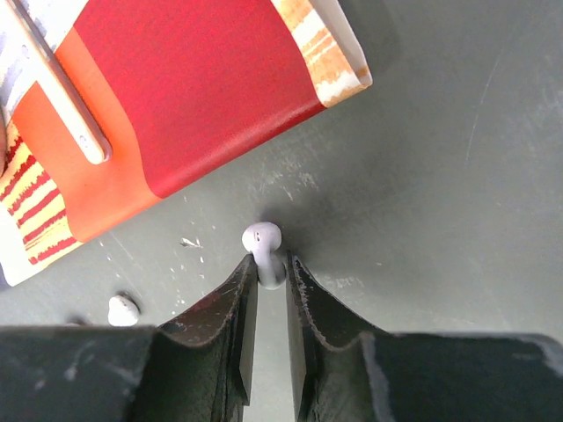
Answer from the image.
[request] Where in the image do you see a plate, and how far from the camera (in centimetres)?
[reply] I can't find the plate in this picture.
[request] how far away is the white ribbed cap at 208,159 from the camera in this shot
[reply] I can't spot any white ribbed cap.
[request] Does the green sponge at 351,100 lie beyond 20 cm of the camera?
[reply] I don't see a green sponge.
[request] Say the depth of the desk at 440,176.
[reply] 10.6 cm
